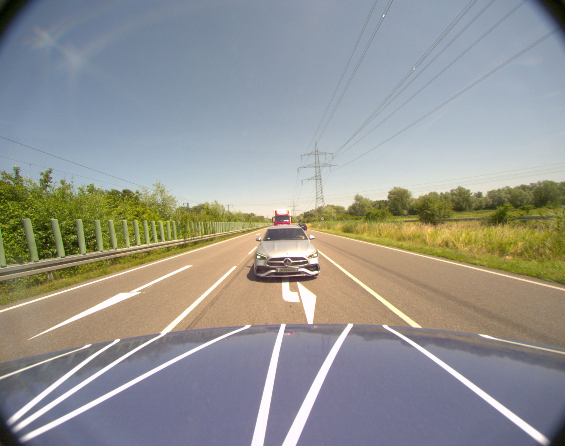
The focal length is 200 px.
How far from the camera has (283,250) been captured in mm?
5604

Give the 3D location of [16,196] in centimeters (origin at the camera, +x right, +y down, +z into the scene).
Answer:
(-1016, -108, 755)

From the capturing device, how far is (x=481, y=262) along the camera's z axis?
6.69 metres

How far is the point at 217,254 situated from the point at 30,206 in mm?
7442

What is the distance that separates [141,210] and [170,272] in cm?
952

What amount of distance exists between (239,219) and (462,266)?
3990cm

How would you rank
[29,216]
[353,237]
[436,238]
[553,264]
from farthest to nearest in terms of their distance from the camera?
1. [353,237]
2. [436,238]
3. [29,216]
4. [553,264]

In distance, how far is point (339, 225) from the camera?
94.9 feet

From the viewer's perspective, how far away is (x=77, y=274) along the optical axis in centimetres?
666

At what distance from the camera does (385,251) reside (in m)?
10.1

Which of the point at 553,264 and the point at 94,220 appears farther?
the point at 94,220

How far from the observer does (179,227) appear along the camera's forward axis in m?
13.4

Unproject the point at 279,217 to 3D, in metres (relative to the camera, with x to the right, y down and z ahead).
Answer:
(-0.60, -1.07, 28.85)

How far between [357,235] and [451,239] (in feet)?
28.8

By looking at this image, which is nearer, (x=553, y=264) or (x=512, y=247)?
(x=553, y=264)

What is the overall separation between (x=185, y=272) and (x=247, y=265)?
7.39ft

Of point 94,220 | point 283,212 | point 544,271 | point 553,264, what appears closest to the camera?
point 544,271

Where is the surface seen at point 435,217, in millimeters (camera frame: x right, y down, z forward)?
(16560, -903, 21600)

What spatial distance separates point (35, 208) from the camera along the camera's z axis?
7655 mm

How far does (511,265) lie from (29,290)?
45.9 ft

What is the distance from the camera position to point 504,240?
7833 mm

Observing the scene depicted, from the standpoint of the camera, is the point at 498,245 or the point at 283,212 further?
the point at 283,212

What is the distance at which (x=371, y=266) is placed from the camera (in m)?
7.28
